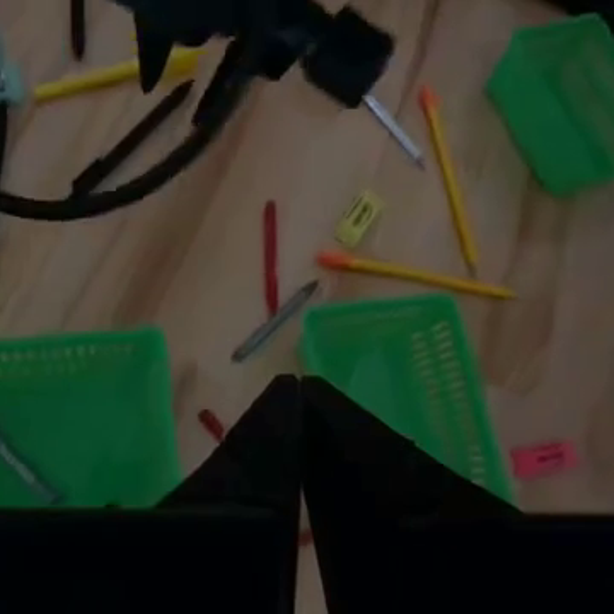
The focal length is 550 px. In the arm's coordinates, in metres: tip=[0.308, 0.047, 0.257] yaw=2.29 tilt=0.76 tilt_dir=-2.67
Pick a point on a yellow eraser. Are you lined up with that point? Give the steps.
Yellow eraser: at (364, 212)
Where the gripper would land, going straight down: (179, 495)
Gap right in the image ≈ 0.136 m
Gap up in the image ≈ 0.216 m
Image right, in the arm's axes = (cos(yaw), sin(yaw)) = (cos(2.29), sin(2.29)) = (-0.659, 0.752)
Image up, in the arm's axes = (-sin(yaw), cos(yaw)) = (-0.752, -0.659)
Move = gap right × image right + gap up × image up = 0.136 × (-0.659, 0.752) + 0.216 × (-0.752, -0.659) = (-0.252, -0.040) m
Goal = tip + move = (0.308, 0.047) + (-0.252, -0.040) = (0.056, 0.007) m
Distance to move = √((-0.252)² + (-0.040)²) = 0.255 m
Lined up (within 0.02 m)? 0.255 ≥ 0.02, so no
